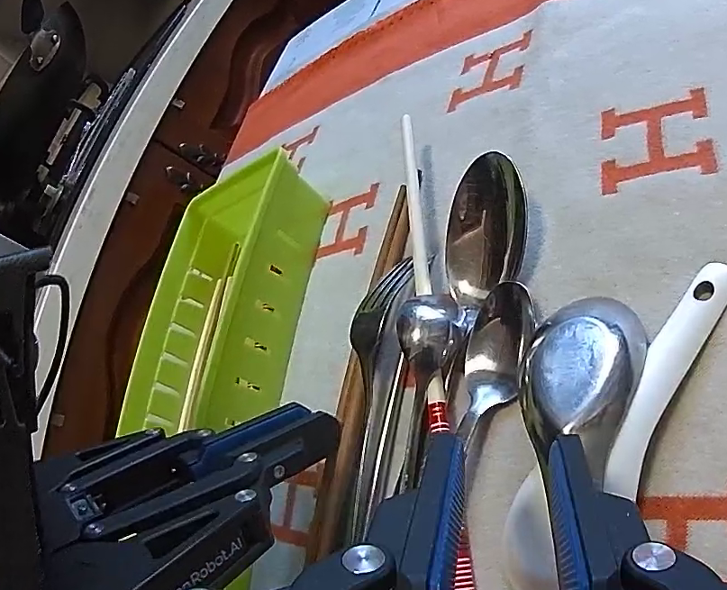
* **distant one of point (185, 90), point (435, 7):** point (185, 90)
* **camera-to-point (193, 459) distance:** 8.0 in
* **Euclidean point (435, 7)–point (175, 60):** 15.2 in
